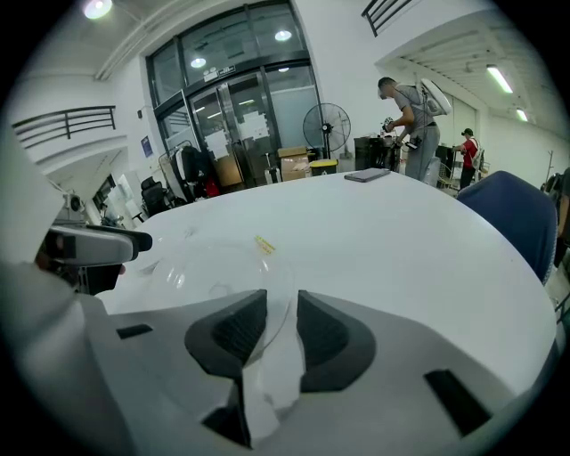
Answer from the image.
Pick the farther one: the point at [198, 150] or the point at [285, 207].

The point at [198, 150]

What's the depth of the point at [189, 275] in this frame, in meters?

0.17 meters

Work out how far the point at [380, 156] is from the camera's viewpoint. Measure in meters.

1.62 meters

